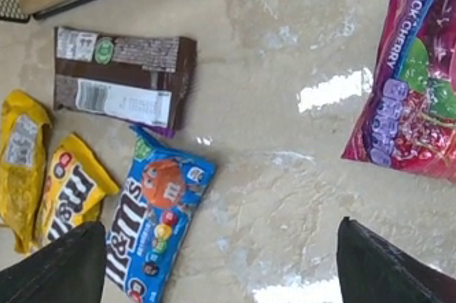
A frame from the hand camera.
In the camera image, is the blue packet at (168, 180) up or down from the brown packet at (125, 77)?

down

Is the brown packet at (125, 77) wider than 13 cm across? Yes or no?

No

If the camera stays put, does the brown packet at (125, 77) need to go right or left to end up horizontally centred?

right

